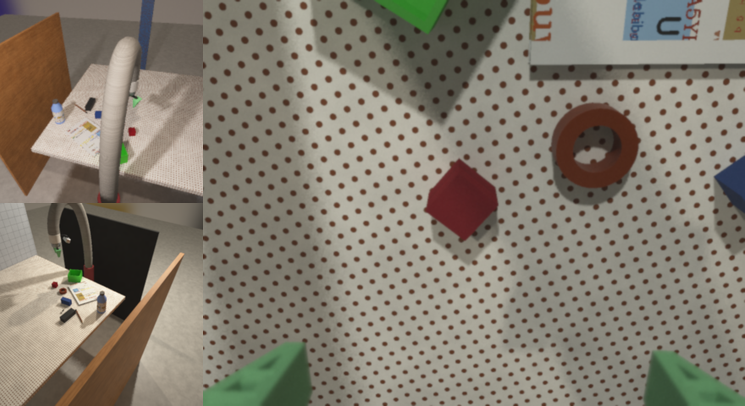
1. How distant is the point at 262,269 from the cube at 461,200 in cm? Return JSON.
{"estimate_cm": 17.0}
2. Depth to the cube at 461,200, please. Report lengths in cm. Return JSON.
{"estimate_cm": 31.8}
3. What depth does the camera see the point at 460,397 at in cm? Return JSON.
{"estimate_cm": 42.5}
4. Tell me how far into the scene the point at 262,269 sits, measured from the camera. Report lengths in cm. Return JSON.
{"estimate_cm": 37.3}
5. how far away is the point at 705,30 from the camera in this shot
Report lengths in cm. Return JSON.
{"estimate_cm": 30.3}
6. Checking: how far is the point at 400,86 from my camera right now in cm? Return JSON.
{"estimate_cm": 32.3}
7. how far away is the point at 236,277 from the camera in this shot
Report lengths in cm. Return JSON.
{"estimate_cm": 37.5}
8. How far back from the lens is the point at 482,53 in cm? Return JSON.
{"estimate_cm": 31.6}
